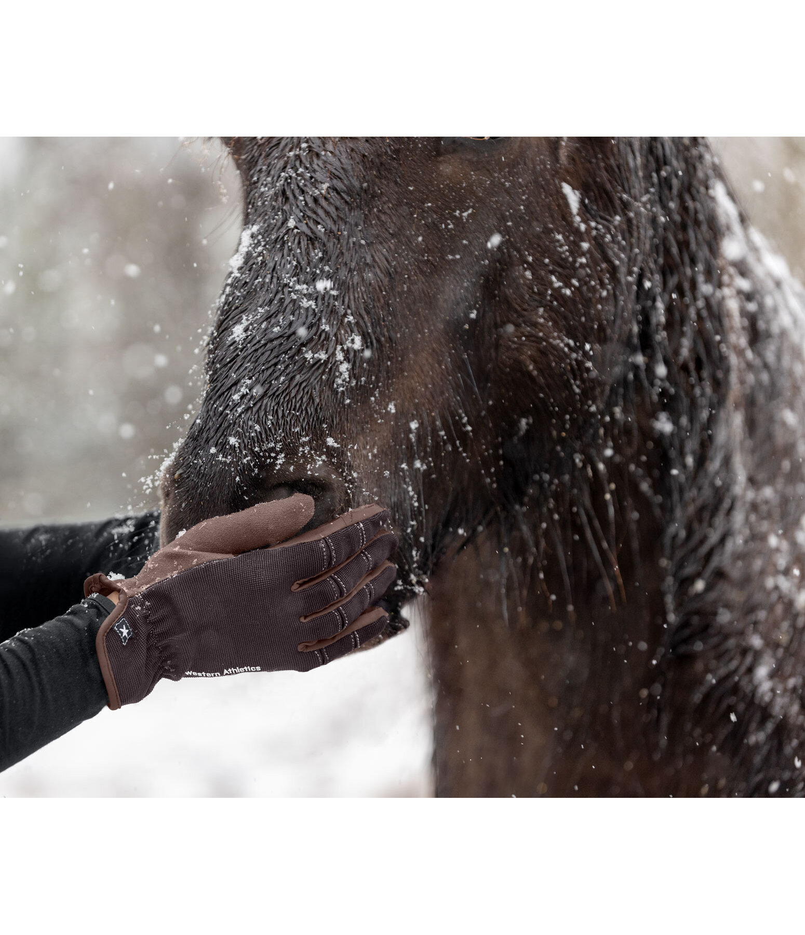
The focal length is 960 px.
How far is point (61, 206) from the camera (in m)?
0.760
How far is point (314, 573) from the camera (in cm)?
66.9
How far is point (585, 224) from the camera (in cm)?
73.9
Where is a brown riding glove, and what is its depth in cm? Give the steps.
Location: (247, 598)
Edges: (95, 645), (396, 547)
Span in the image = sqrt((396 - 95)**2 + (645 - 547)**2) = 317 px
Real span ~ 22.0 cm
Distance from the camera = focal length * real span / span in the image = 960 * 22.0 / 317 = 66.6 cm
